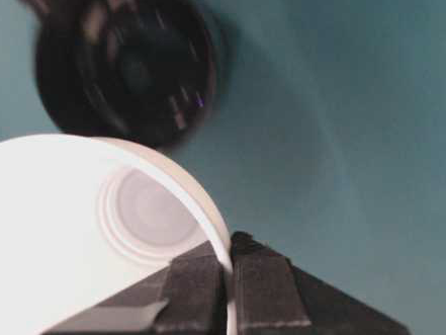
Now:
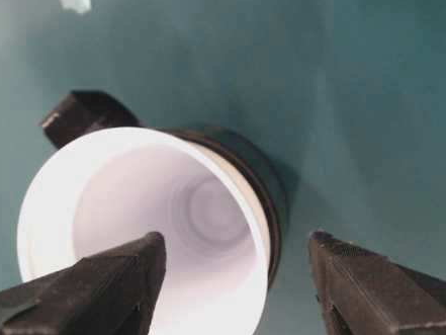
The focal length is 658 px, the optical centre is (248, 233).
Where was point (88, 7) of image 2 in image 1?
out of view
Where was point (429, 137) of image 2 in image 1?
[351, 1]
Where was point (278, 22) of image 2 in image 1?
out of view
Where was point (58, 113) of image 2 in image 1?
out of view
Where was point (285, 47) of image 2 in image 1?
out of view
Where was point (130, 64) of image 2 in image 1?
out of view
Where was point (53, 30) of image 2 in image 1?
out of view
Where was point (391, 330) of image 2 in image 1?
on the gripper
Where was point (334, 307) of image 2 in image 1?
on the gripper
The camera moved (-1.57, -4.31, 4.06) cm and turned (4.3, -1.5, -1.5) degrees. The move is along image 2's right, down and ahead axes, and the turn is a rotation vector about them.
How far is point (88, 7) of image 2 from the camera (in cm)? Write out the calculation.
In image 1: out of view, so can't triangulate
Depth ≈ 26.8 cm
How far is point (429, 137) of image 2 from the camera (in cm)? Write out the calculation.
In image 1: (351, 1)
Lens distortion: small
Without the rotation = (351, 1) rotated by (-4.3, 1.5, 1.5) degrees = (371, 57)
Shift in y = 57 − 137 = -80 px
Pixels from centre = 57 − 233 = -176 px
Depth = (focal length × move down − pixels from centre × move ahead) ÷ shift = (658 × (-4.31) − (-176) × 4.06) ÷ (-80) = (-2835.98 − (-714.56)) ÷ (-80) = -2121.42 ÷ (-80) = 26.5 cm
